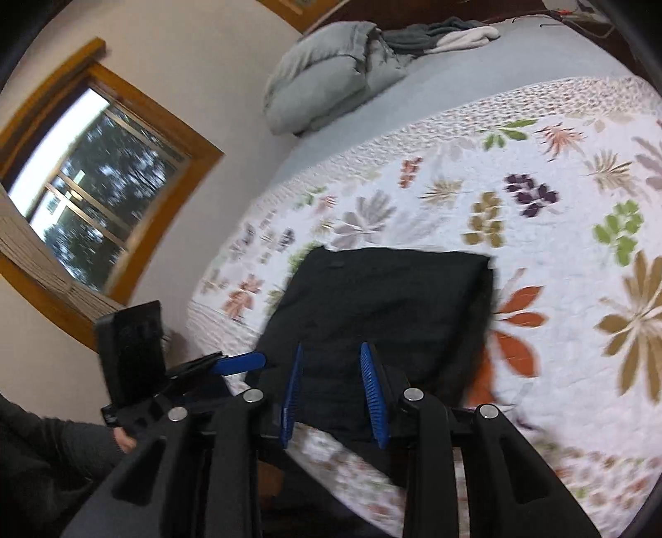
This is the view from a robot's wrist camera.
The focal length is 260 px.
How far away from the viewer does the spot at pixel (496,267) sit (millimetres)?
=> 239 mm
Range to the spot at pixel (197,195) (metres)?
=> 1.555 m
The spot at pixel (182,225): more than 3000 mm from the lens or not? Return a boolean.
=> false
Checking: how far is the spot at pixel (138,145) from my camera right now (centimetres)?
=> 126.7 cm
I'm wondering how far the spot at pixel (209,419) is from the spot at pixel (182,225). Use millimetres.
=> 1786 mm
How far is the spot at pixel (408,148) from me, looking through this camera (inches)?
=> 21.3 in
